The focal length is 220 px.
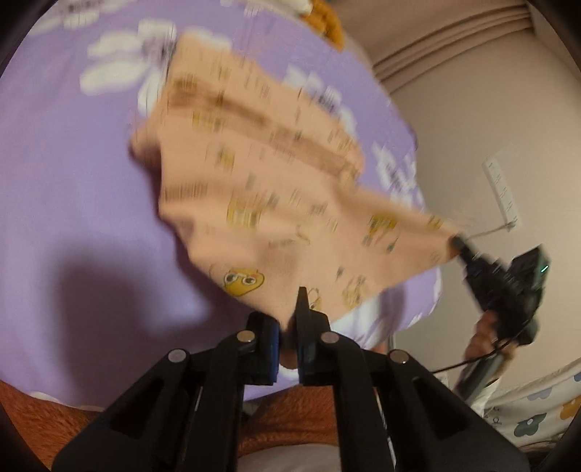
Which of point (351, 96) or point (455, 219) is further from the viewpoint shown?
point (455, 219)

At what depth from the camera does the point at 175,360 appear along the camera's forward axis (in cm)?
6.1

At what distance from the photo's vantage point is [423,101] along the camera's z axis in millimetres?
1185

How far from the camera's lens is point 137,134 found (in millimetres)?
126

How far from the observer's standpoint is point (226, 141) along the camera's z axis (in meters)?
0.190

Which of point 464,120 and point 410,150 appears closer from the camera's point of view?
point 410,150

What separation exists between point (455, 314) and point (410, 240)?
1.119 m

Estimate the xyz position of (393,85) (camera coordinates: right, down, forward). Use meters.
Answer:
(0.782, -1.167, 1.291)

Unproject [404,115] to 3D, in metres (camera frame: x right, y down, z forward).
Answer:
(0.835, -0.903, 1.311)

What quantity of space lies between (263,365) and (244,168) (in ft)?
0.530

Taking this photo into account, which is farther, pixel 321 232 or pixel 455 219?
pixel 455 219

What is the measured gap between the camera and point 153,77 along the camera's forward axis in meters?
0.155

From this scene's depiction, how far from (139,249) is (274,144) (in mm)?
190

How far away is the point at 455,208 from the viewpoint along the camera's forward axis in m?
1.001

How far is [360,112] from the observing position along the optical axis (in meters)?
0.573

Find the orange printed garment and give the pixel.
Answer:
[268, 188]

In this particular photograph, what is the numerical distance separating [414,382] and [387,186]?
520mm

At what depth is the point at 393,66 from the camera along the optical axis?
3.705 feet
